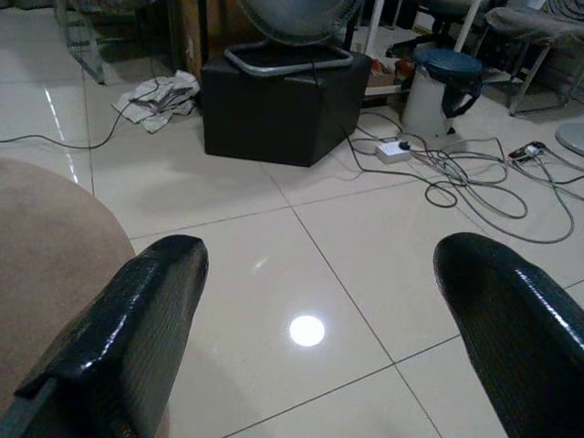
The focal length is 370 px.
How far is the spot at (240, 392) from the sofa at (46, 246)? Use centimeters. about 47.3 centimeters
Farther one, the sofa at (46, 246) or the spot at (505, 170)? the spot at (505, 170)
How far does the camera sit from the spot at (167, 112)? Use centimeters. about 147.4 centimeters
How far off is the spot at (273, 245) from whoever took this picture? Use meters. about 1.045 meters
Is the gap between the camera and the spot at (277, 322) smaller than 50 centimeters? no
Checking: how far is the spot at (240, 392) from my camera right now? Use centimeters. about 74.9 centimeters
